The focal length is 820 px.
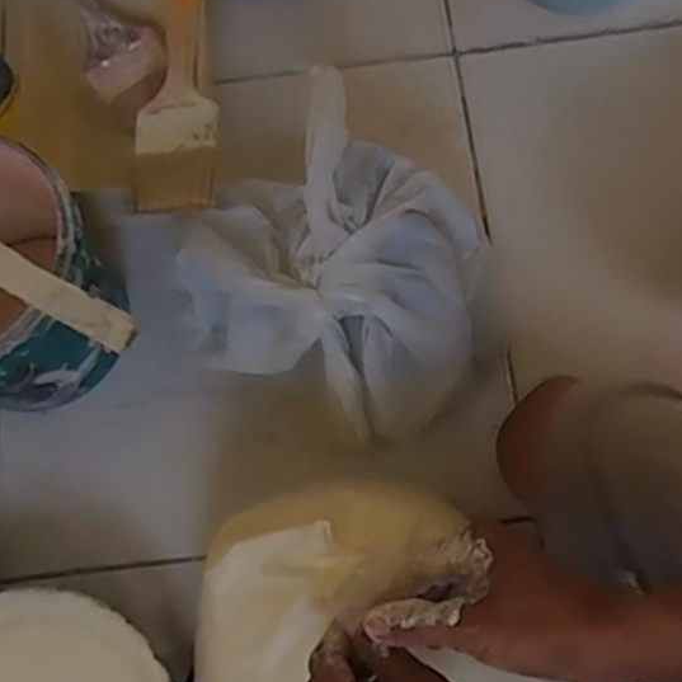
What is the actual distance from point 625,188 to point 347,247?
27.5 centimetres

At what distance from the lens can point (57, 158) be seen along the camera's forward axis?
692 mm

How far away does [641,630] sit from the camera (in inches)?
13.53

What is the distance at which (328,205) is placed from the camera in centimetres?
53.8

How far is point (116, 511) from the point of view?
630mm

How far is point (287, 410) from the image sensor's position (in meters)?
0.63

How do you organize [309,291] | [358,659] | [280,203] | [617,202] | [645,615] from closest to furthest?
[645,615] < [358,659] < [309,291] < [280,203] < [617,202]

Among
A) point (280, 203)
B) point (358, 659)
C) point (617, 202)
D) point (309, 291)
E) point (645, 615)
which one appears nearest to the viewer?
point (645, 615)

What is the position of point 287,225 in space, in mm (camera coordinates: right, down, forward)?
(-38, -83, 592)

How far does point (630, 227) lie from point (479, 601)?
0.40 metres

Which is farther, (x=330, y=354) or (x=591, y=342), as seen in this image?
(x=591, y=342)

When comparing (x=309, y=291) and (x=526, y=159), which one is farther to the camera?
(x=526, y=159)

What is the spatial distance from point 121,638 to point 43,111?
416mm

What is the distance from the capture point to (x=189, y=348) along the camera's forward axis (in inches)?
25.52

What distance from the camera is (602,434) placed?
0.50 m

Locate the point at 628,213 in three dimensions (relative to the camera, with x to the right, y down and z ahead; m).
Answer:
(0.236, -0.104, 0.670)

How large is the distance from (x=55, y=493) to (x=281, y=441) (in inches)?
6.98

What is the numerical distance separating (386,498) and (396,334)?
0.11 m

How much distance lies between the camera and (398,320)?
0.54 meters

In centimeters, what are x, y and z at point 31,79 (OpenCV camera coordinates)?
(-24.9, -21.0, 66.6)

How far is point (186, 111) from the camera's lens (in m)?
0.60

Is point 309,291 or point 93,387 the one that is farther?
point 93,387

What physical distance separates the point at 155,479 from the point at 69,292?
196mm
